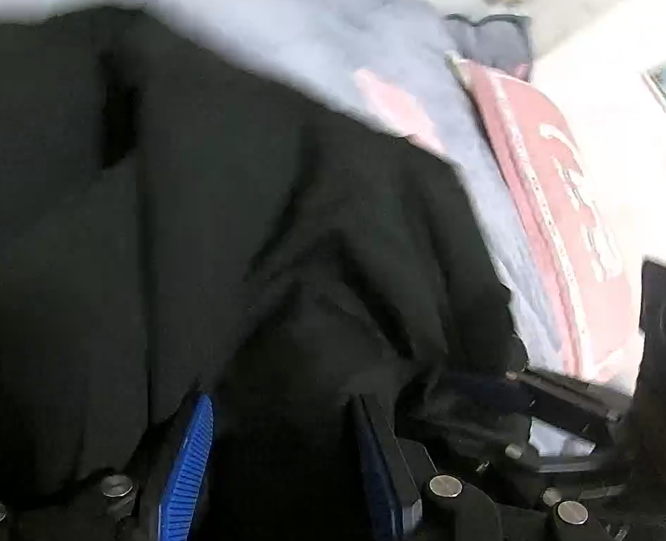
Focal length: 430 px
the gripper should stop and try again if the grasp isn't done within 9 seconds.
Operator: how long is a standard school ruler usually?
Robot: about 30 cm
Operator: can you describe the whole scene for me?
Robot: a large, creased black cloth fills most of the view, with the gripper's dark fingers and blue pads along the bottom. behind it is a bluish-grey, soft-looking surface with a pink, pillow-like item with pale lettering on the right. the upper right is a bright, pale area, and a small dark grey item sits near the top.
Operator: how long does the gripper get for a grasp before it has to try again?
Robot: it gets 9 seconds.
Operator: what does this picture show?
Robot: a gripper with blue-padded fingers is over a big piece of black fabric, with a pinkish cushion-like item with white lettering behind it on a bluish-grey surface.
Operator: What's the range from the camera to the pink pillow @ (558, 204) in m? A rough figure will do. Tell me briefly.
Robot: It's roughly 0.74 m from the lens.
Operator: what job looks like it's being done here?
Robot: it looks like the gripper is handling a piece of cloth, maybe to fold or move it.
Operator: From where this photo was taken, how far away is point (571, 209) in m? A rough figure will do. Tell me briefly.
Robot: Point (571, 209) sits about 0.74 m away.
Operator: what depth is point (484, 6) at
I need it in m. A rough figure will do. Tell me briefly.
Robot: That's 0.94 m.
